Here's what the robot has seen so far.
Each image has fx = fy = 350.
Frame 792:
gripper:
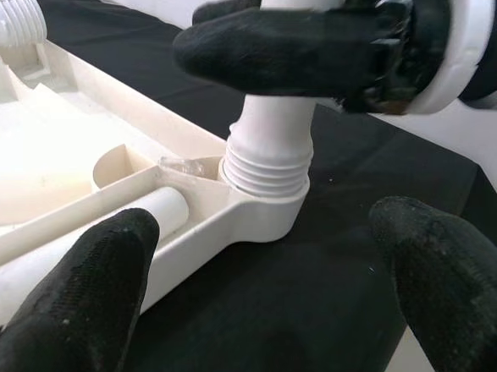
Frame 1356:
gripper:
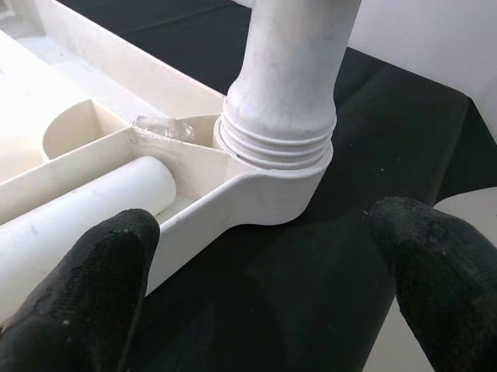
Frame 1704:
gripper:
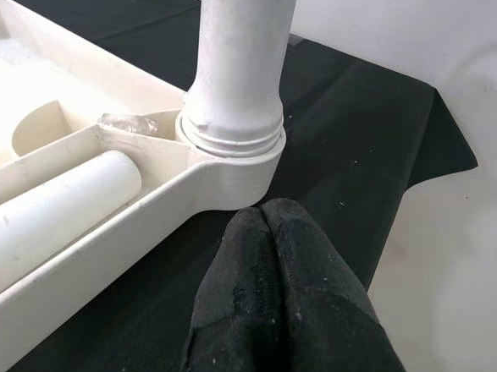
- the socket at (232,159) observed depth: 18.7 cm.
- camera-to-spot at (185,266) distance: 17.9 cm.
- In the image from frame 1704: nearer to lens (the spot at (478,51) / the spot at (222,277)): The spot at (222,277).
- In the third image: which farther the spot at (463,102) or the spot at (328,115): The spot at (463,102).
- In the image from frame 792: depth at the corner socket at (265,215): 20.6 cm.
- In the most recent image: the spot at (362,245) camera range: 21.0 cm.
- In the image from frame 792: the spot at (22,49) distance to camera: 32.7 cm.
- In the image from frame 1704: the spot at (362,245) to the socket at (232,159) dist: 9.6 cm.
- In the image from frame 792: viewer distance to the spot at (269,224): 21.1 cm.
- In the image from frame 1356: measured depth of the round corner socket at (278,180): 16.3 cm.
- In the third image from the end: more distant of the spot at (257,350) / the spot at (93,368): The spot at (257,350).
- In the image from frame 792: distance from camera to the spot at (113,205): 18.9 cm.
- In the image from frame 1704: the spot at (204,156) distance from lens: 18.7 cm.
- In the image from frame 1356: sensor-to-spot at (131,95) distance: 26.1 cm.
